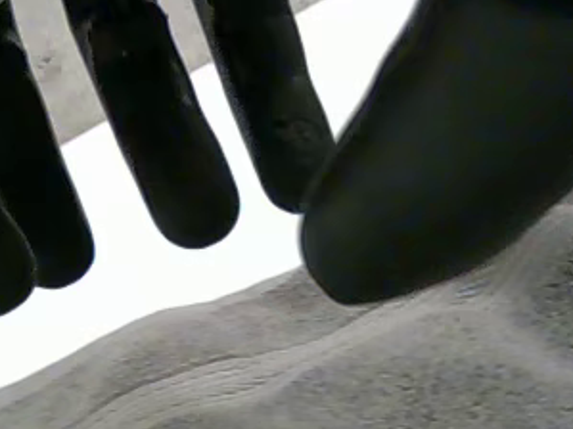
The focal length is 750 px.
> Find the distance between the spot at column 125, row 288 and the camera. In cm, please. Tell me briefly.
I'd estimate 42.8 centimeters.
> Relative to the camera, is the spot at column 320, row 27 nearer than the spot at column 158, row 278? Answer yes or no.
no
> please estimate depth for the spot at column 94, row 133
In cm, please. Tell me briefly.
The depth is 72.9 centimeters.
